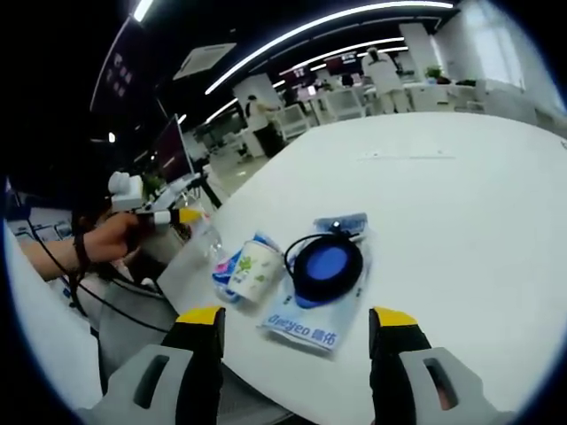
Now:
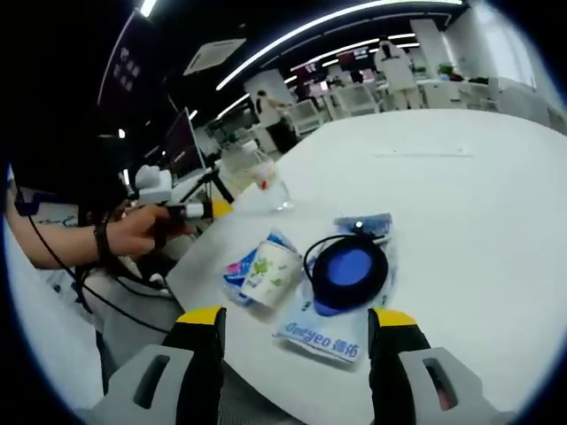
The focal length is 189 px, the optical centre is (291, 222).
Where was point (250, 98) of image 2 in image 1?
[239, 103]
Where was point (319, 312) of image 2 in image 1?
[299, 304]
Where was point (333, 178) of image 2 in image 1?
[315, 181]
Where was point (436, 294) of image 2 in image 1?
[410, 286]
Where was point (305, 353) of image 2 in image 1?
[286, 342]
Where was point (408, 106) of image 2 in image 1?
[395, 110]
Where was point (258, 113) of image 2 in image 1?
[246, 118]
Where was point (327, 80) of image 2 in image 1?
[315, 84]
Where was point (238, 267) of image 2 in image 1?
[226, 267]
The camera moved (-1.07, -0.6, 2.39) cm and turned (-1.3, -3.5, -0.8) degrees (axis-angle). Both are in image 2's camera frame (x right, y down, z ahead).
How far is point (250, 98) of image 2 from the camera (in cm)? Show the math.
Match in image 1: (239, 103)
Lens distortion: too large to triangulate
Depth by eye ~ 404.3 cm
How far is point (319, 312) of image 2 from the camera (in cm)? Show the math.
Match in image 1: (299, 304)
Lens distortion: too large to triangulate
Depth by eye ~ 21.4 cm
